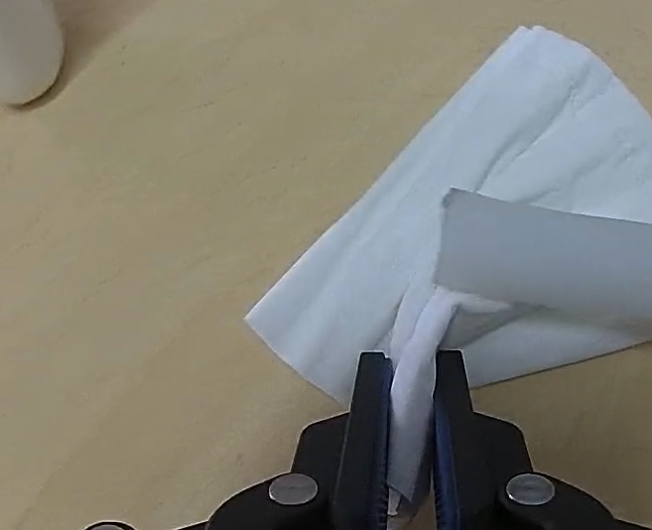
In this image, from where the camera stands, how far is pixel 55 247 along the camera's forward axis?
0.538 feet

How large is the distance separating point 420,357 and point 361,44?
0.121 metres

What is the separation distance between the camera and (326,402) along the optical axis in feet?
0.428

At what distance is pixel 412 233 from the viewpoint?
13.7 cm

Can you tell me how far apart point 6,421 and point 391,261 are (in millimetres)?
104

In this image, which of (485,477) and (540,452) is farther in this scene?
(540,452)

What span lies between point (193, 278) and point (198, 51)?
0.311ft

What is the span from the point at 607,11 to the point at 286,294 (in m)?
0.159

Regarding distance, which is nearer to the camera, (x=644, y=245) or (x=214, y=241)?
(x=644, y=245)

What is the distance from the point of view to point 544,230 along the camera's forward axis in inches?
4.50

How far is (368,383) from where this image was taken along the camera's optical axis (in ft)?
0.350

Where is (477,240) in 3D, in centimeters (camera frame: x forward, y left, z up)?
(11.7, -3.0, 0.5)

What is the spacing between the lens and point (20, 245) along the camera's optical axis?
6.56 inches

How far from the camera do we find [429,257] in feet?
0.432

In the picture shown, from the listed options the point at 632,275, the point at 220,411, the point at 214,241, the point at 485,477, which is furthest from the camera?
the point at 214,241

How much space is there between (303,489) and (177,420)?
59mm

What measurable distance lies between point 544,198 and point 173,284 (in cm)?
9.4

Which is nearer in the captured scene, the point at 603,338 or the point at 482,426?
the point at 482,426

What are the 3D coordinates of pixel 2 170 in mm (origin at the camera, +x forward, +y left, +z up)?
(186, 111, 29)

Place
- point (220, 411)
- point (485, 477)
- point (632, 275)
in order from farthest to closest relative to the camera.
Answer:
point (220, 411)
point (632, 275)
point (485, 477)

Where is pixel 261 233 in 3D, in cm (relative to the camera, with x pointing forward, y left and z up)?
(15.7, 1.7, 0.8)

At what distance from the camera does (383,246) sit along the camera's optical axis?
0.138 metres

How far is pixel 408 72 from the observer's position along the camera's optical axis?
0.605 ft
